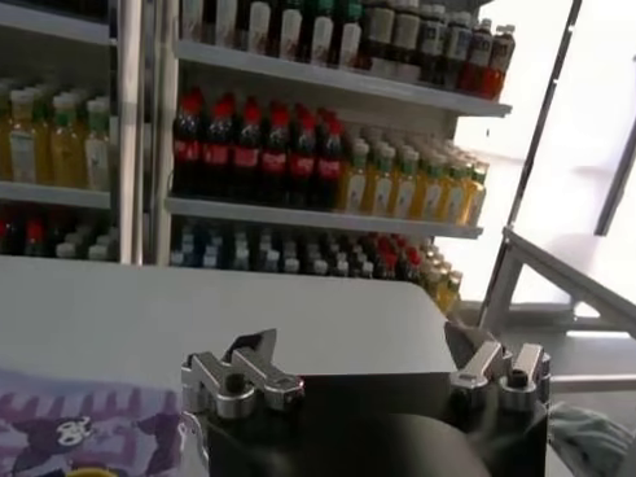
Operator: How far does the fabric at (49, 429) lie from the point of view of this shot? Measure in centimetres.
Robot: 31 cm
Operator: Now find how far point (622, 388) is from the fabric at (49, 429). Measure in centimetres.
Robot: 161 cm
Operator: Which is nearer to the camera, would you say: point (289, 230) or point (425, 75)?
Robot: Point (425, 75)
